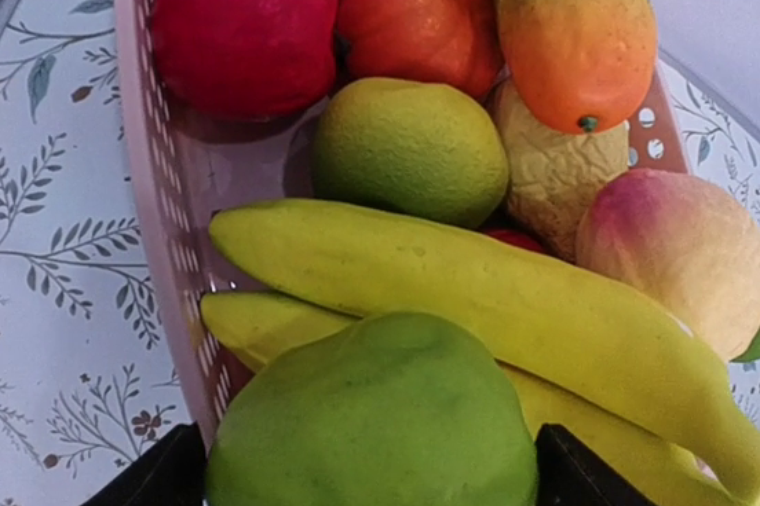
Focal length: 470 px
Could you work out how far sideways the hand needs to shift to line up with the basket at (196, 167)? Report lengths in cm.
left by 7.3
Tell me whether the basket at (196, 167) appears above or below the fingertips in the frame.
above
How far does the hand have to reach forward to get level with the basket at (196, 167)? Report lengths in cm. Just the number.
11.6
